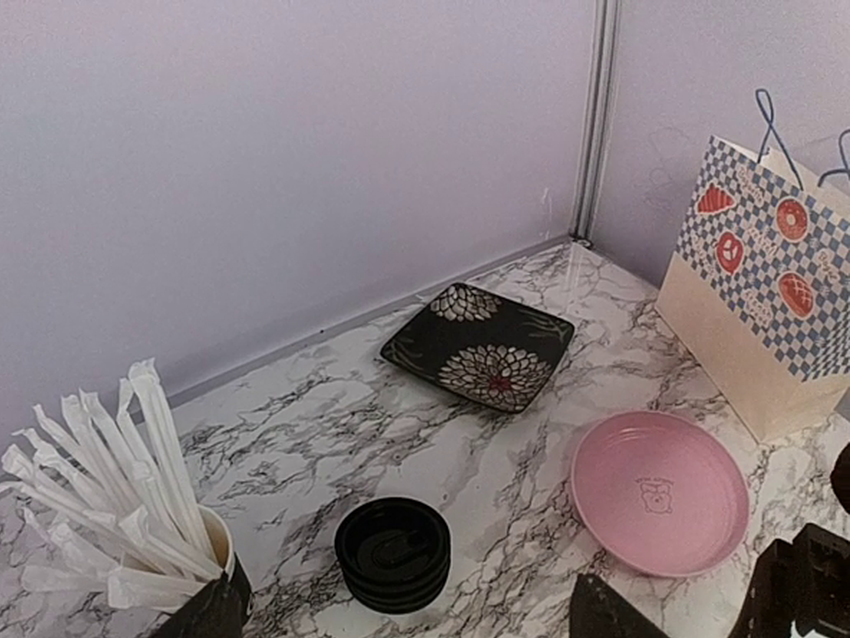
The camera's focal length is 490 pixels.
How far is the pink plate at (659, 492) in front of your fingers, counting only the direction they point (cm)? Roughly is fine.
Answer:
27
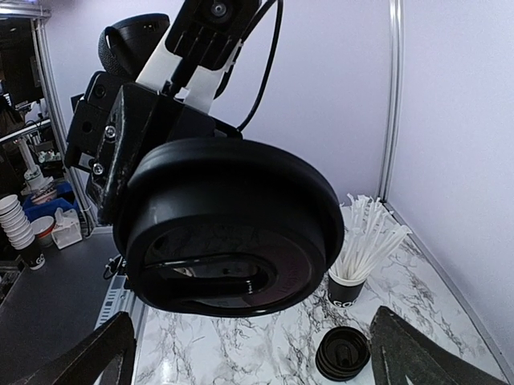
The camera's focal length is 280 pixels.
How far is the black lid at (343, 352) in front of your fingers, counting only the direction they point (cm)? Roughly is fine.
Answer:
18
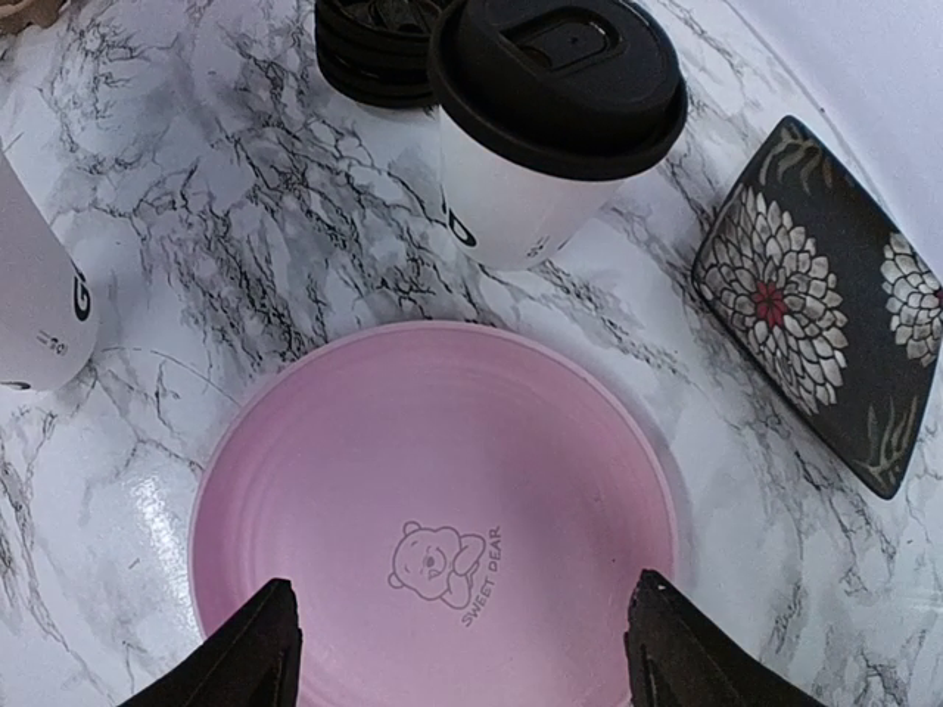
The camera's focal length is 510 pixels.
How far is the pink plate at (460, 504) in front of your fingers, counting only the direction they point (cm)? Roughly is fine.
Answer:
10
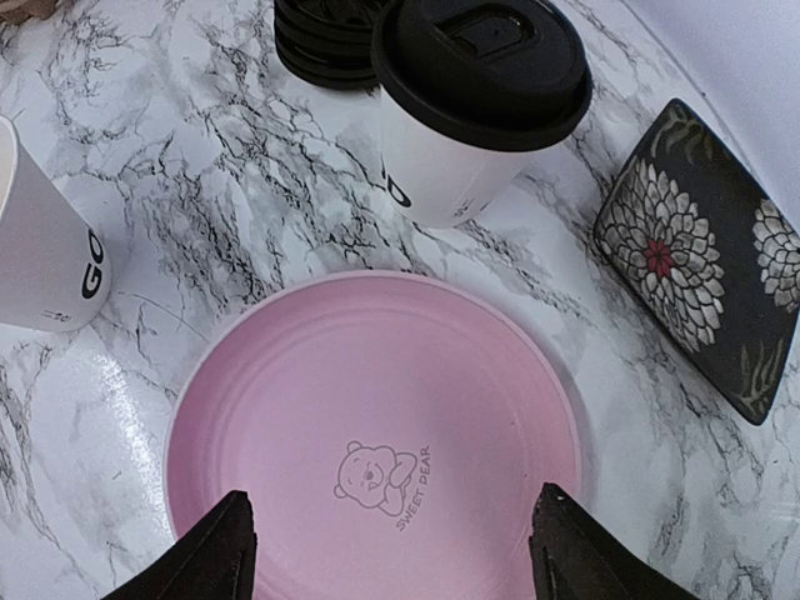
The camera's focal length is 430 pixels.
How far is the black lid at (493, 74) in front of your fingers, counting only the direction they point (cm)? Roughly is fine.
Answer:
8
